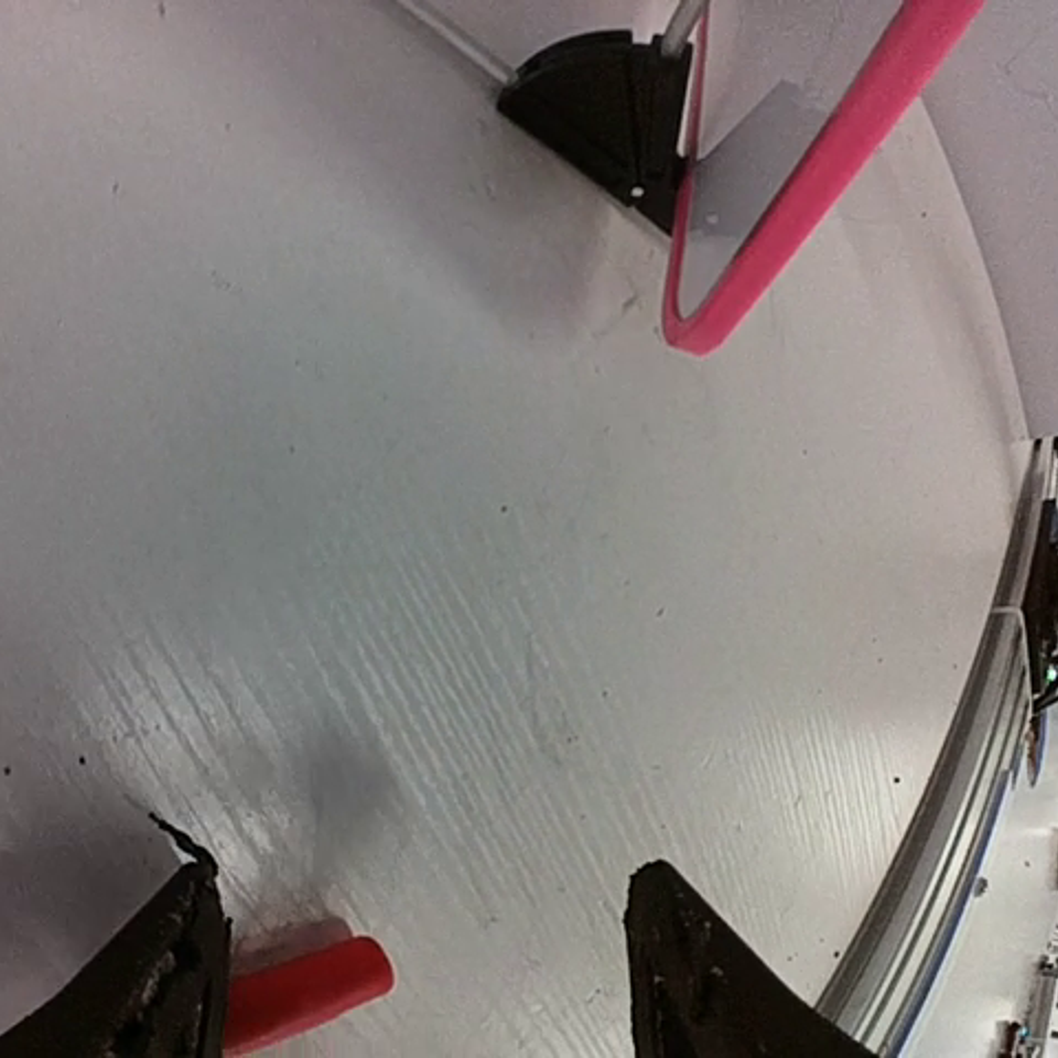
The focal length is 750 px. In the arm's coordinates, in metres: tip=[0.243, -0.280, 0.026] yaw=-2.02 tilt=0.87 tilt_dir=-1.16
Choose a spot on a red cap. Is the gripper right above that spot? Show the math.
Red cap: at (303, 995)
Going straight down, the gripper lands at: (338, 853)
Gap right in the picture ≈ -0.011 m
Gap up in the picture ≈ -0.021 m
Picture right, in the arm's axes = (cos(yaw), sin(yaw)) = (cos(-2.02), sin(-2.02)) = (-0.434, -0.901)
Picture up, in the arm's axes = (-sin(yaw), cos(yaw)) = (0.901, -0.434)
Move = gap right · picture right + gap up · picture up = -0.011 · (-0.434, -0.901) + (-0.021) · (0.901, -0.434) = (-0.014, 0.019) m
Goal = tip + move = (0.243, -0.280) + (-0.014, 0.019) = (0.229, -0.261) m
Distance to move = √((-0.014)² + 0.019²) = 0.024 m
Lined up (within 0.02 m)? 0.024 ≥ 0.02, so no
